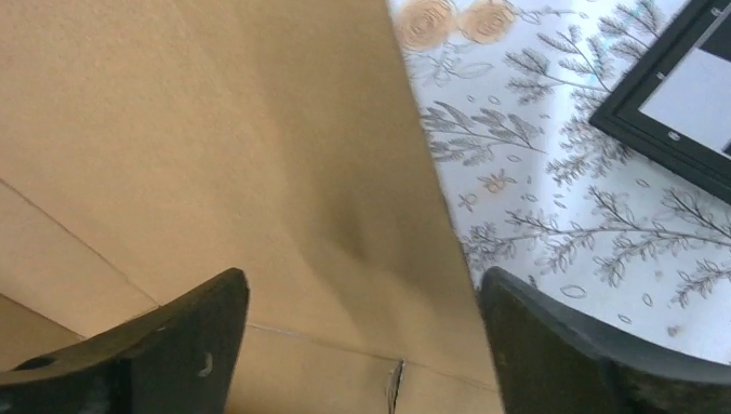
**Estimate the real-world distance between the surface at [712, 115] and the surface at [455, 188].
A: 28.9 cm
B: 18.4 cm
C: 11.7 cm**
C

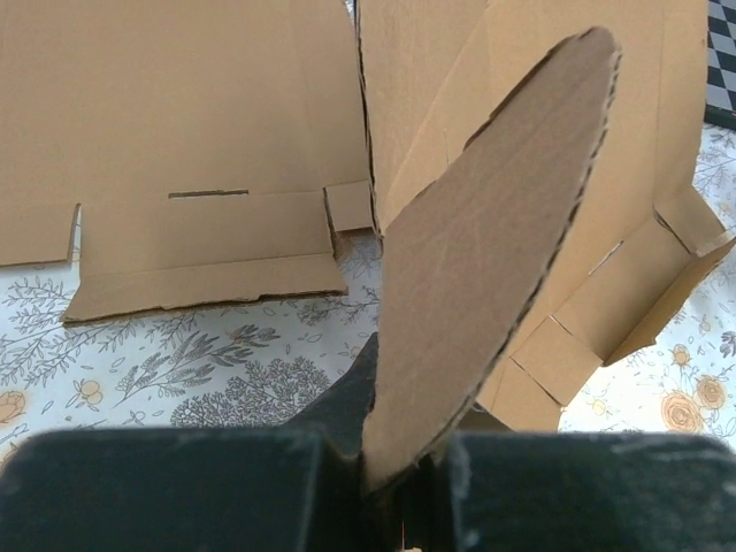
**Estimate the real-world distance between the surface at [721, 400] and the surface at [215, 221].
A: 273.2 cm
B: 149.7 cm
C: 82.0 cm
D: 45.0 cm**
D

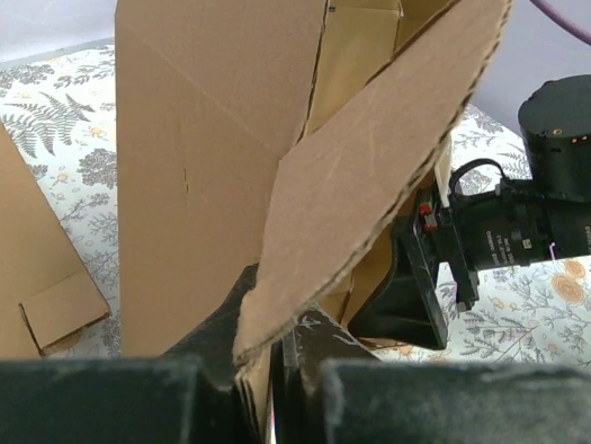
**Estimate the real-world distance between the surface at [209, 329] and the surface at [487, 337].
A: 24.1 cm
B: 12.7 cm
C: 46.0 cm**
C

